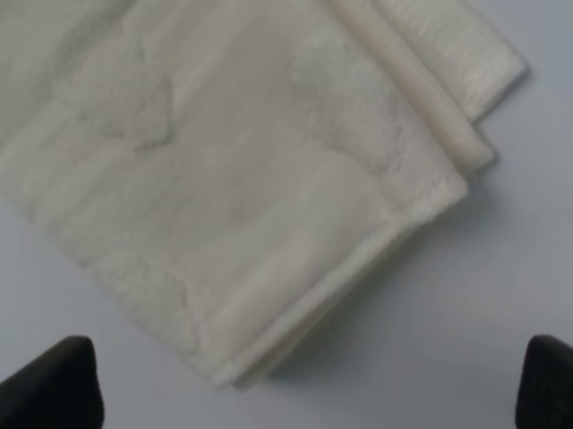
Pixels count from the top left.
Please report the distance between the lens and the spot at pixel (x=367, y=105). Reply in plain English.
The z-distance from the camera to the spot at pixel (x=367, y=105) is 15.2 cm.
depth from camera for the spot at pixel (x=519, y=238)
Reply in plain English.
Looking through the camera, the spot at pixel (x=519, y=238) is about 16.5 cm away.
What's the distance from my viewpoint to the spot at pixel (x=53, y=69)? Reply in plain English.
In this image, the depth of the spot at pixel (x=53, y=69) is roughly 17.3 cm.
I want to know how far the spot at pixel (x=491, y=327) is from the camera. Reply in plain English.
From the viewpoint of this photo, the spot at pixel (x=491, y=327) is 17.3 cm away.
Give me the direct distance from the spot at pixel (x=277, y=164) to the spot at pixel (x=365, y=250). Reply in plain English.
Measured in 3D, the distance from the spot at pixel (x=277, y=164) to the spot at pixel (x=365, y=250) is 3.8 cm.
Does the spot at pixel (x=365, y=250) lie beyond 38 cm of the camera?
no
